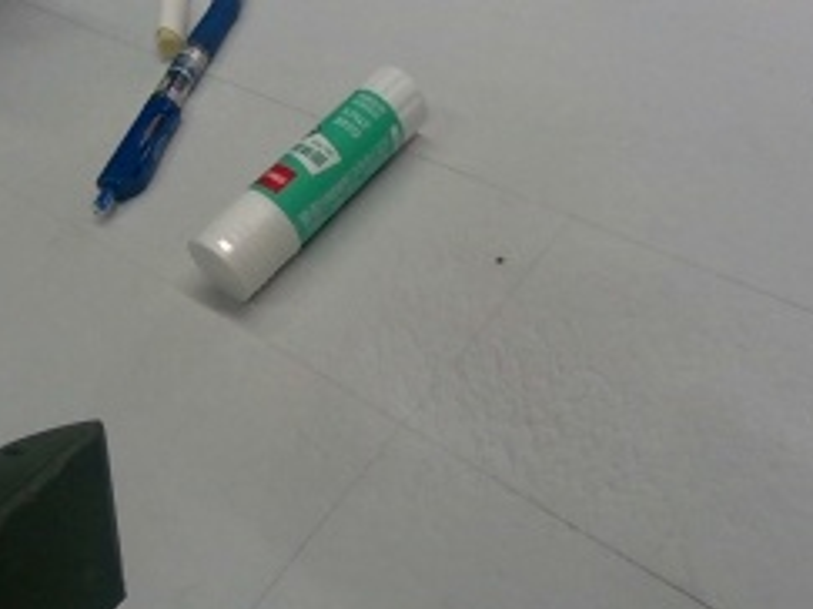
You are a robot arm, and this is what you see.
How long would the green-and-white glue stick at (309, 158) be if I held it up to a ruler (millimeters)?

98 millimeters

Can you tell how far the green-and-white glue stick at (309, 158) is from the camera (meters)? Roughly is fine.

0.24 meters

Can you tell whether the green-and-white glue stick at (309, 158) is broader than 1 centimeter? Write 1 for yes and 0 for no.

1

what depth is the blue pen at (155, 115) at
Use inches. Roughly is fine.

11 inches

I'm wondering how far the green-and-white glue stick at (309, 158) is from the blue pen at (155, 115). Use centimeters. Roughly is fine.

9 centimeters

